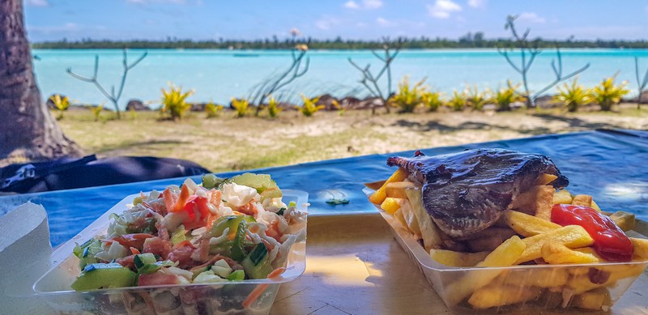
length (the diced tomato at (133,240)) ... 2.8 cm.
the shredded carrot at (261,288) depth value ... 47.6 cm.
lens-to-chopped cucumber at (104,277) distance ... 47.5 cm.
